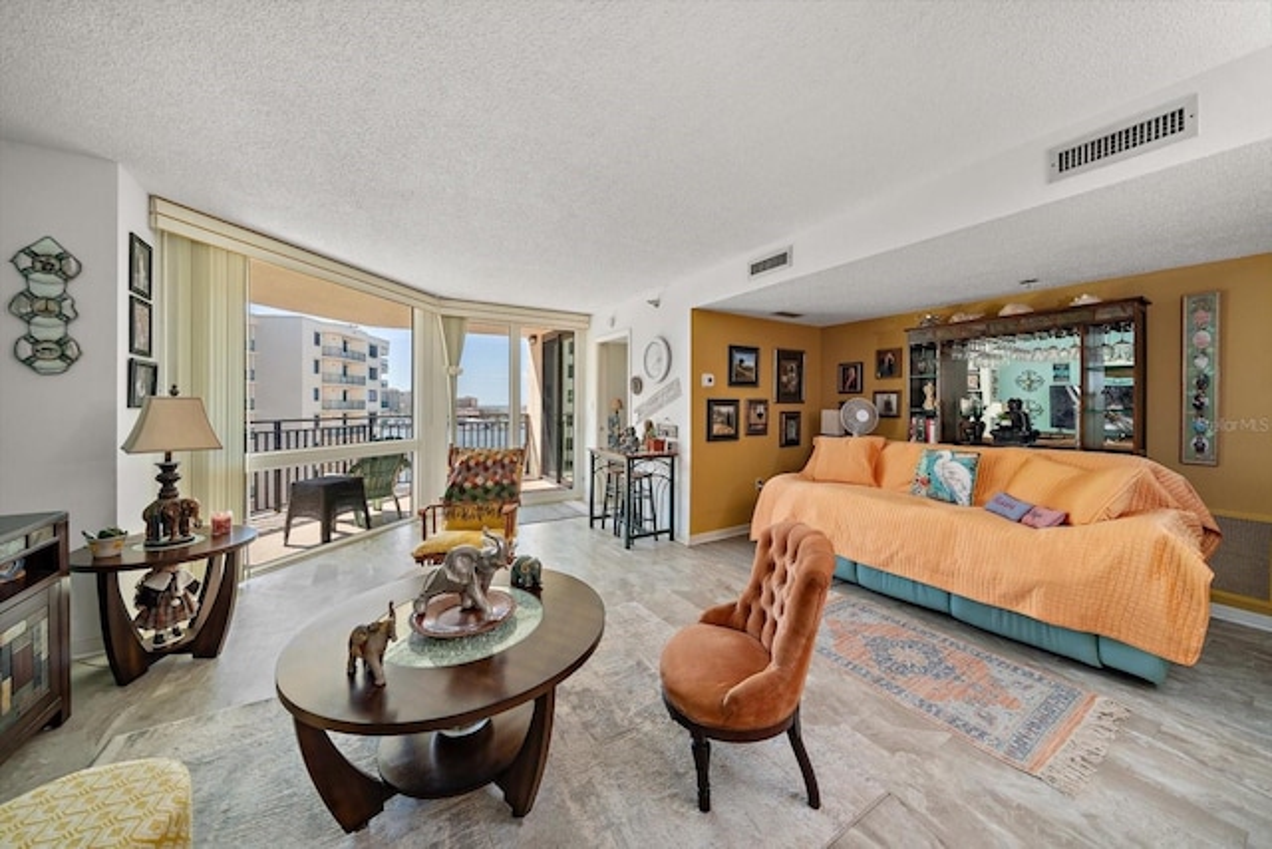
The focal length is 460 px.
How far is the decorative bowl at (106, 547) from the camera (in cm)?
219.7
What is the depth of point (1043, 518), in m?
2.713
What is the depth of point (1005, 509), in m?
2.916
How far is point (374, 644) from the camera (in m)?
1.334
